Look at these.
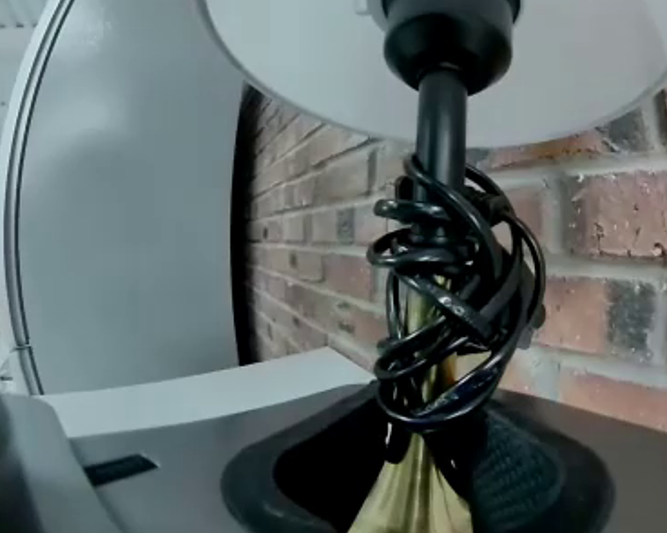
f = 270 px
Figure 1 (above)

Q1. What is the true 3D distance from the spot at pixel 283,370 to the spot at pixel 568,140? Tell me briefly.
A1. About 0.357 m, straight-line.

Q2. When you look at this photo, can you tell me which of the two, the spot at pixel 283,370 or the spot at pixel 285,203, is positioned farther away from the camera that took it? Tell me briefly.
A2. The spot at pixel 285,203, I'd say.

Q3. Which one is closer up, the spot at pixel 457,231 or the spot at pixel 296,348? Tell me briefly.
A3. The nearer one is the spot at pixel 457,231.

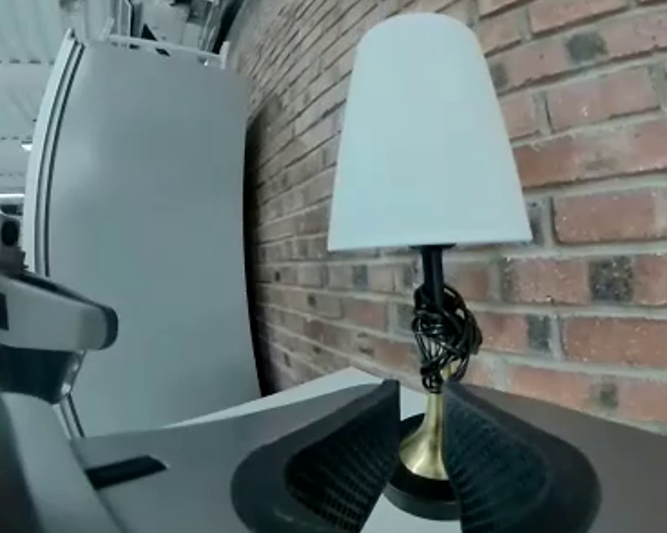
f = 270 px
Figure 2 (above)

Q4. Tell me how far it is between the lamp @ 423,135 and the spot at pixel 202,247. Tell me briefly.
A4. Looks like 0.708 m.

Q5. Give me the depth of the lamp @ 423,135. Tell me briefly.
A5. The camera is 0.143 m from the lamp @ 423,135.

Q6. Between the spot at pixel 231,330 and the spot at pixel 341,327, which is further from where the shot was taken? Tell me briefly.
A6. My answer is the spot at pixel 231,330.

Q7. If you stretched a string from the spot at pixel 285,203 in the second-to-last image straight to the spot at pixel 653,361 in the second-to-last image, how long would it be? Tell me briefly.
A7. The distance is about 0.542 m.

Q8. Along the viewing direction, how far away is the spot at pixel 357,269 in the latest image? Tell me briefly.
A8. It's about 0.467 m away.

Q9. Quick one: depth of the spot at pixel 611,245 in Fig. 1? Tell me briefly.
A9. The depth is 0.096 m.

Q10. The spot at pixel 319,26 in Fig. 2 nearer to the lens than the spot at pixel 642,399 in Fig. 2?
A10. no

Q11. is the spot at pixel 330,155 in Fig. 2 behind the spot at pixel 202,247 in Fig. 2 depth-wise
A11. no

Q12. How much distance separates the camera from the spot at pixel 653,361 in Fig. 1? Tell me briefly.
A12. It's about 0.077 m away.

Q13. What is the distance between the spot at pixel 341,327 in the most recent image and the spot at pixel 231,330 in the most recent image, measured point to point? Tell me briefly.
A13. They're about 0.387 m apart.

